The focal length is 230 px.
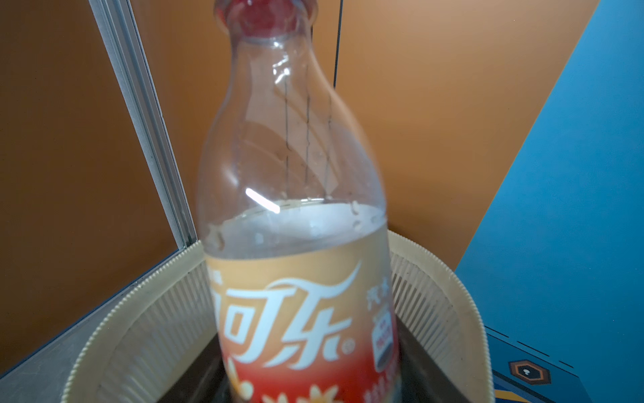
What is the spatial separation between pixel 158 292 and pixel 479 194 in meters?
0.33

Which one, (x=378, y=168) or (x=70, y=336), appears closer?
(x=378, y=168)

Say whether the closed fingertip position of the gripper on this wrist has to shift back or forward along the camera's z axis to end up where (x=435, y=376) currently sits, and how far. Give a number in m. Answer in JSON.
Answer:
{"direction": "back", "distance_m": 0.033}

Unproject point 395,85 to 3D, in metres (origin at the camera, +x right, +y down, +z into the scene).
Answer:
(0.089, -0.113, 0.249)

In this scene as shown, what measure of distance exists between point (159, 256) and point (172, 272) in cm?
51.7

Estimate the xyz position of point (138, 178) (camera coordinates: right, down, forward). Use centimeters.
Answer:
(-40.0, -3.6, 51.3)

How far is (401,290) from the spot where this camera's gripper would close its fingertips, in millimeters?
196

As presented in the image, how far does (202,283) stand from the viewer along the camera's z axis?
23.0 centimetres

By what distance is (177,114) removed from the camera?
461mm

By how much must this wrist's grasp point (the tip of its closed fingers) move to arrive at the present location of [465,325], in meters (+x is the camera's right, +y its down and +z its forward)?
(0.121, 0.047, 0.086)

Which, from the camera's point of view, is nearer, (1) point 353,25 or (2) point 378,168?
(1) point 353,25

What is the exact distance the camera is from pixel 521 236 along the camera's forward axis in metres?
0.25

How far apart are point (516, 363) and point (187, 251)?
1.506 feet

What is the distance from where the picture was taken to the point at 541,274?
0.26 meters

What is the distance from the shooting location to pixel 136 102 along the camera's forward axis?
0.46m

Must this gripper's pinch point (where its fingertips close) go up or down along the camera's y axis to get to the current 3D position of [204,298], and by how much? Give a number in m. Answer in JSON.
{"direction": "down", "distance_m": 0.051}

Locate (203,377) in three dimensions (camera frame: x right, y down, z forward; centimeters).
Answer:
(-3.1, 4.8, 6.3)

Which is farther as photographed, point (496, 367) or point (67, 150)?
point (67, 150)

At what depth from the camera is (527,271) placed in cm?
26.5

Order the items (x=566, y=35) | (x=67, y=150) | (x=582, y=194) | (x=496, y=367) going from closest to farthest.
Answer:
(x=566, y=35)
(x=582, y=194)
(x=496, y=367)
(x=67, y=150)

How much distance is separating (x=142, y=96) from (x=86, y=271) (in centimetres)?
36.2

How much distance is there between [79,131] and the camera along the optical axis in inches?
16.05

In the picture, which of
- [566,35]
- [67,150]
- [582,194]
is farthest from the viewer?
[67,150]

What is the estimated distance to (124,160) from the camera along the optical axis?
0.48 meters

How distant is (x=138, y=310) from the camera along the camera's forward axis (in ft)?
0.57

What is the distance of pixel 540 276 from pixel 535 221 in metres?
0.07

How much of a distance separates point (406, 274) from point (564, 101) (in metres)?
0.20
